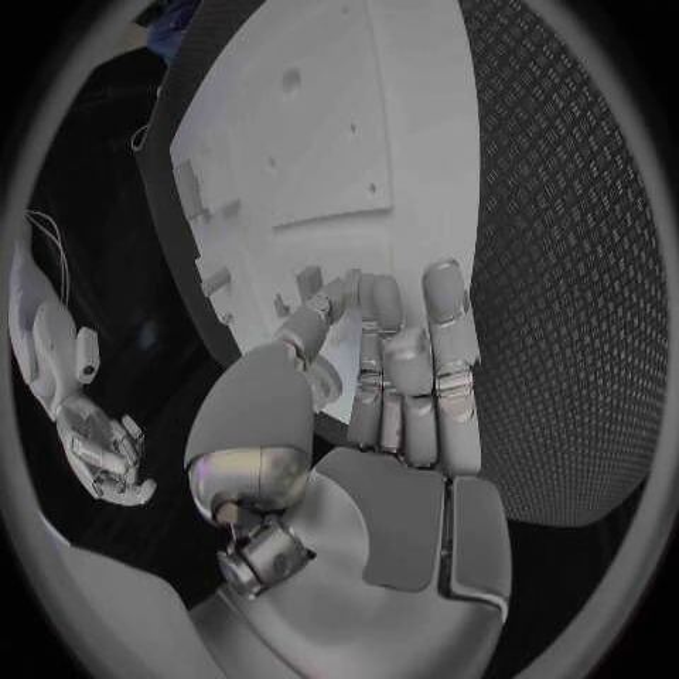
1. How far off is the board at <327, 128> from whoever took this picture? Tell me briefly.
About 0.088 m from the camera.
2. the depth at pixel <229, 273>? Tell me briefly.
Close to 0.215 m.
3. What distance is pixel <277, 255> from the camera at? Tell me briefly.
0.171 m or so.
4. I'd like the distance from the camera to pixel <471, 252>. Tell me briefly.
About 0.093 m from the camera.
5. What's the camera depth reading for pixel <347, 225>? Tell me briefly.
Roughly 0.124 m from the viewpoint.
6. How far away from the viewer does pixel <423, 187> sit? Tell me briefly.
0.089 m or so.
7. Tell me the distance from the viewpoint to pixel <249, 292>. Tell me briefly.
Around 0.223 m.
